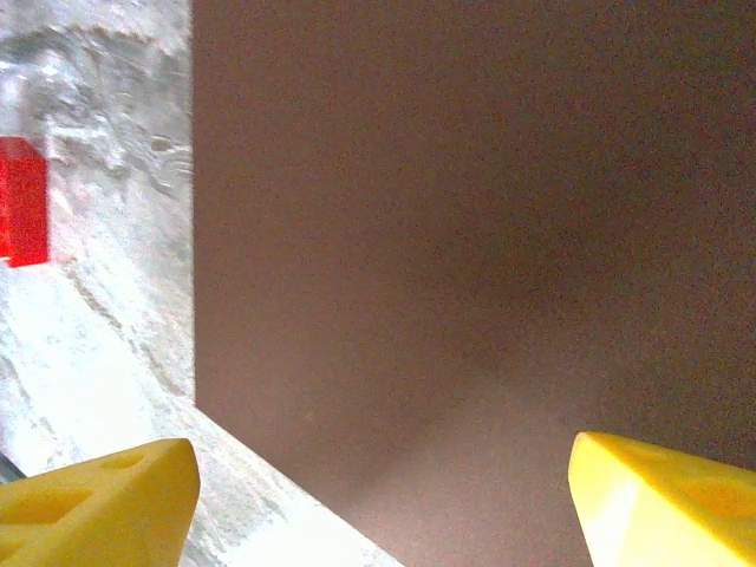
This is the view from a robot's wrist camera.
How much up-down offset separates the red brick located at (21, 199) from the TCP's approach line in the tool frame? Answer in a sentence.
The end-effector-frame vertical offset from the gripper line to the red brick located at (21, 199) comes out to 10 millimeters up.

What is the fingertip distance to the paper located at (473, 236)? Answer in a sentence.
From the end effector fingertips to the paper located at (473, 236) it is 53 millimeters.

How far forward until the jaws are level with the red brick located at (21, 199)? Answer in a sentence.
Only counting the approach direction, the red brick located at (21, 199) is forward of the fingertip plane by 168 millimeters.

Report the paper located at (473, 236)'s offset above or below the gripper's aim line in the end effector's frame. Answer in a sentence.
In gripper coordinates, the vertical correction needed to align with the paper located at (473, 236) is 36 millimeters up.

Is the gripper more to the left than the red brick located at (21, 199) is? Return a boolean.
false

